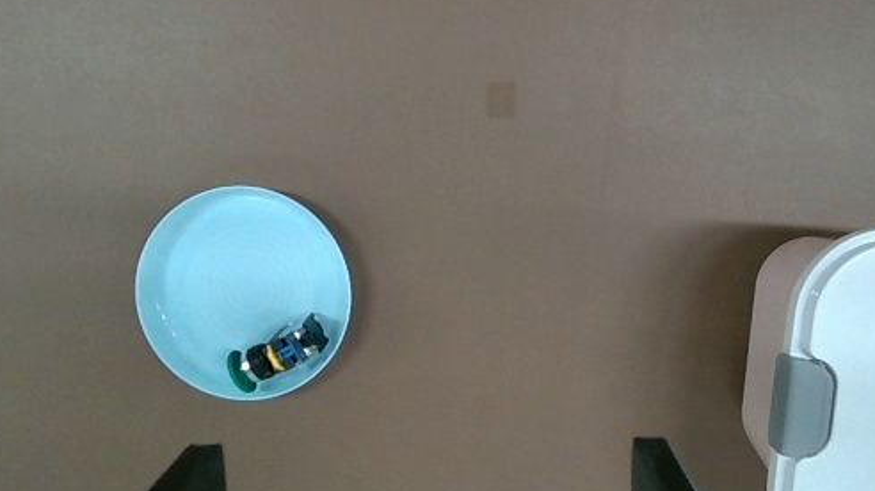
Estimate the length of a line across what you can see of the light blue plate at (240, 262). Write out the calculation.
True size ≈ 18.3 cm
Edge pixels: (136, 293), (349, 293)
Size in the image = 349 - 136 = 213 px
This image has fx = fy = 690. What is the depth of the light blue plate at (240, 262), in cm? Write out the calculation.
Depth = focal length * true size / size in the image = 690 * 18.3 / 213 = 59.3 cm
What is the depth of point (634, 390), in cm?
60.0
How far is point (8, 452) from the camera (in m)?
0.617
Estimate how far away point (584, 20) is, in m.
0.576
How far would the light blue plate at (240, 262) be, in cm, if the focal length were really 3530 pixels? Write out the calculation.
Depth = focal length * true size / size in the image = 3530 * 18.3 / 213 = 303.3 cm
